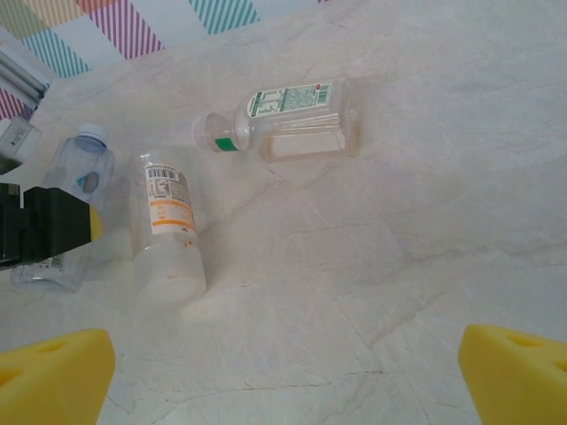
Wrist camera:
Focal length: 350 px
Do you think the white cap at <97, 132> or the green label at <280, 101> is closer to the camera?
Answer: The green label.
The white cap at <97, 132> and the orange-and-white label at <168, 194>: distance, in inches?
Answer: 5.5 in.
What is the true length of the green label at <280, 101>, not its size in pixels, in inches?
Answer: 2.9 in.
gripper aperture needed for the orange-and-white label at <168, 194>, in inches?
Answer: 1.3 in.
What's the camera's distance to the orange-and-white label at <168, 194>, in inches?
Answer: 12.4 in.
